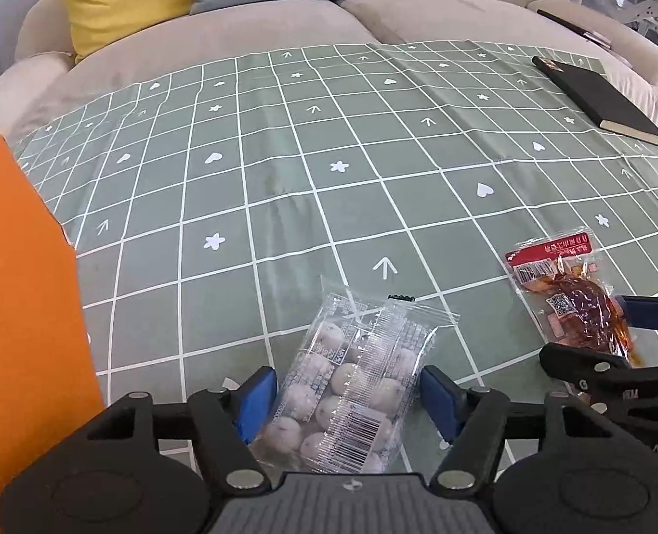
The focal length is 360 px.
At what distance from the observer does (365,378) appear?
13.4 centimetres

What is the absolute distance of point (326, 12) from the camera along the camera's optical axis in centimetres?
57.8

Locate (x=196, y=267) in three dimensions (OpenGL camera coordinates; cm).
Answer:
(-8.0, 0.0, -20.7)

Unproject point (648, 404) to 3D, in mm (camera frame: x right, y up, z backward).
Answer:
(105, -44, -77)

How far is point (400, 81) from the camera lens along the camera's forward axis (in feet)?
1.179

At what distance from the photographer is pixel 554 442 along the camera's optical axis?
0.196 feet

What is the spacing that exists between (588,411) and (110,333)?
0.227 metres

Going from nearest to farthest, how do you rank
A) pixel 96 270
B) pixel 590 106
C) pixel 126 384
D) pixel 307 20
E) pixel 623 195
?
pixel 126 384, pixel 96 270, pixel 623 195, pixel 590 106, pixel 307 20

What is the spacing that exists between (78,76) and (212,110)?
479 mm

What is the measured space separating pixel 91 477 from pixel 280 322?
134mm

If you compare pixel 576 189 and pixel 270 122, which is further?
pixel 270 122

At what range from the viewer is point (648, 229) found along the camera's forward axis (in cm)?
21.5

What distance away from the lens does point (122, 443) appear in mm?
63

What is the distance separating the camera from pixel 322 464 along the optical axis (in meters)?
0.123

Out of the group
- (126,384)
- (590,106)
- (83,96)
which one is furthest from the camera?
(83,96)

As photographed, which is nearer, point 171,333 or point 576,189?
point 171,333

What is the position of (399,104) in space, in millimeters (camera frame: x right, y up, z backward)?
(66, 160, -321)

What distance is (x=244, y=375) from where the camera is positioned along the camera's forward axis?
0.540 feet

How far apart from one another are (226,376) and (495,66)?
50.2cm

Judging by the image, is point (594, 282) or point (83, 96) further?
point (83, 96)

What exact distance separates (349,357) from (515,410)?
0.070 meters

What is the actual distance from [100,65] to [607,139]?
84.0 centimetres

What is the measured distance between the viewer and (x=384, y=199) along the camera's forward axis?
235mm
